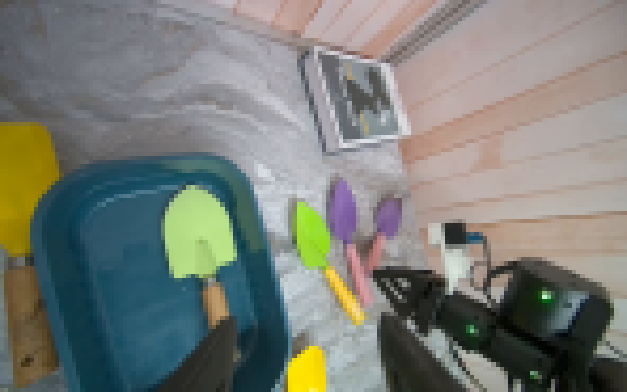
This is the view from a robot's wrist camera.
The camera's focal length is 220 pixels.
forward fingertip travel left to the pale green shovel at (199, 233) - 152 mm
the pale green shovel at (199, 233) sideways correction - Left 128 mm
